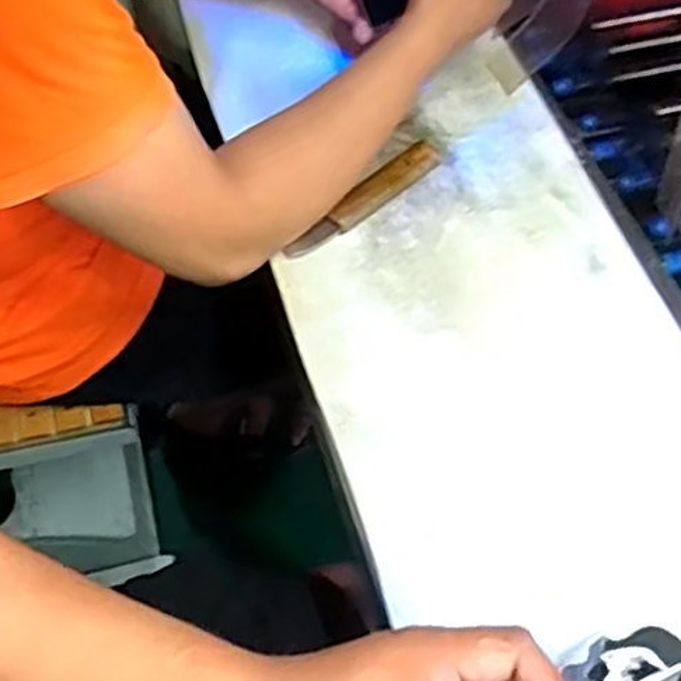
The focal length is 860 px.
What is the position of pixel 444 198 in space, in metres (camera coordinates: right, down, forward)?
(0.087, -0.118, 0.714)

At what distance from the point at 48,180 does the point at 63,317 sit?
0.837ft

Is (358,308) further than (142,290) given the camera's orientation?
No

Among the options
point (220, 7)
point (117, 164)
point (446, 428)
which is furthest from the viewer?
point (220, 7)

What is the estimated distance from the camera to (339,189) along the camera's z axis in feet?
2.19

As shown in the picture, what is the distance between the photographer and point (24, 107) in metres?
0.51

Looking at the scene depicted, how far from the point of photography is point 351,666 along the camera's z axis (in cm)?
36.9

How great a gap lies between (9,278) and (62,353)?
0.286 ft

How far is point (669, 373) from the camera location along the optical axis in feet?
2.05

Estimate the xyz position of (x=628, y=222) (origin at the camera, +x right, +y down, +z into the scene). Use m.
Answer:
(0.250, -0.103, 0.747)

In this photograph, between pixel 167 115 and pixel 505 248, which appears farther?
pixel 505 248

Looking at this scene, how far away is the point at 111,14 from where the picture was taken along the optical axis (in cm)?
51.0

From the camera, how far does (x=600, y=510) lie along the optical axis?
57.1cm

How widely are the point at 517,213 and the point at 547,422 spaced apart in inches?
7.46

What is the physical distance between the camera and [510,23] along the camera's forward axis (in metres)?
0.81

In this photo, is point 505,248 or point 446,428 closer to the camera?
point 446,428

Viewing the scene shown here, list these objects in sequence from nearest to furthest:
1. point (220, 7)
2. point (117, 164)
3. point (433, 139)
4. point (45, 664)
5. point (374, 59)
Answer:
1. point (45, 664)
2. point (117, 164)
3. point (374, 59)
4. point (433, 139)
5. point (220, 7)

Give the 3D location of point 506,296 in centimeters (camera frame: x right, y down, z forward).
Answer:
(12.7, -3.4, 65.7)

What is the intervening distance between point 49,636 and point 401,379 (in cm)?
30.9

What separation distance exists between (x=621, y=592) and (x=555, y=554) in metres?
0.05

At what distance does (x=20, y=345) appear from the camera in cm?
76.1

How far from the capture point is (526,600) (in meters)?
0.54

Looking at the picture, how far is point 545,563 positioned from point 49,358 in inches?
18.81
